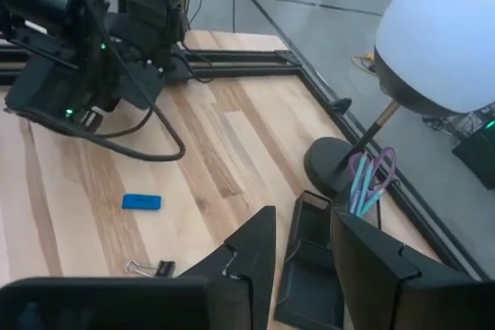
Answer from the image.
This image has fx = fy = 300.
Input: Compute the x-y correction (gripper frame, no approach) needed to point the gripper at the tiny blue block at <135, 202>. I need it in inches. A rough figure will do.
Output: left by 8 inches and down by 5 inches
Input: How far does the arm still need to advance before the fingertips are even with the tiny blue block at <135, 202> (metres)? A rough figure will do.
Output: about 0.27 metres
